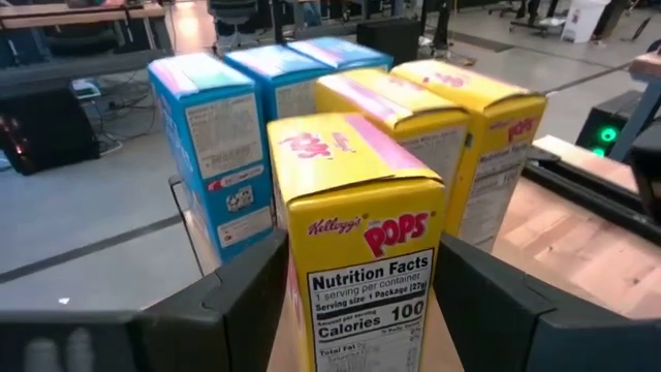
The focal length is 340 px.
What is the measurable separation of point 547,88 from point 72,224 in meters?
3.802

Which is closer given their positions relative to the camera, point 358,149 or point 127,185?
point 358,149

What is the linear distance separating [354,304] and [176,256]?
5.689 ft

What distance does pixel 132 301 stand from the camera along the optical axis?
142.3 centimetres

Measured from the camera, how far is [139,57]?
258.2 cm

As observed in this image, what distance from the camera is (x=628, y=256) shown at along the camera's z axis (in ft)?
1.396

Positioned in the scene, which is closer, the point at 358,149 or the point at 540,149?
the point at 358,149

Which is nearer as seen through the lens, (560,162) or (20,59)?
(560,162)

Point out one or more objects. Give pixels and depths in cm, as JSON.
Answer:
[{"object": "yellow box", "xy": [356, 238], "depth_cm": 8.7}]

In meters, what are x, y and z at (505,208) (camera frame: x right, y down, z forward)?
(0.098, 0.011, 0.189)

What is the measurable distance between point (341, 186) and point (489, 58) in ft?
14.447

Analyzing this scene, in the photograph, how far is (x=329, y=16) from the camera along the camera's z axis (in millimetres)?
3317

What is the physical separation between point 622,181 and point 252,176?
0.625 metres

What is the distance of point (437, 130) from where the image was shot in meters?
0.135

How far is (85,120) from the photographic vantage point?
7.497 feet

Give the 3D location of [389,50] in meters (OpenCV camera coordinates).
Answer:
(0.553, -1.342, 3.224)

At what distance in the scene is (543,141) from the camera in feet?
2.166

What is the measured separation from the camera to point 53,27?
2259 millimetres
